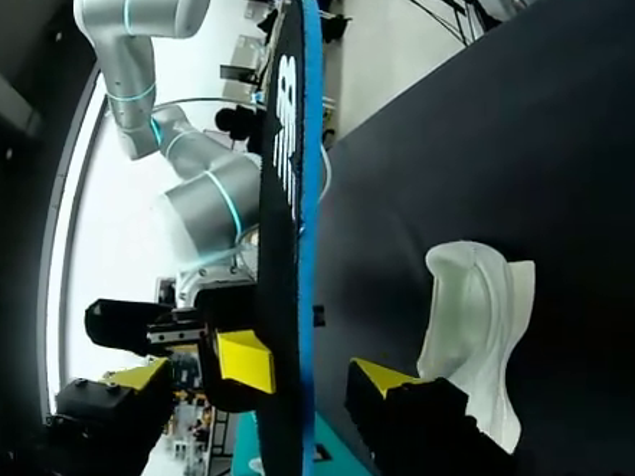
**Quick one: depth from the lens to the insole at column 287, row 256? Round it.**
The camera is 10 centimeters from the insole at column 287, row 256.

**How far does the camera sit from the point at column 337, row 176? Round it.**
It's 78 centimeters away.

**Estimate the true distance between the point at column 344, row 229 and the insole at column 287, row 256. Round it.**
~60 centimeters

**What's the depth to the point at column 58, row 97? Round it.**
201 centimeters, roughly.

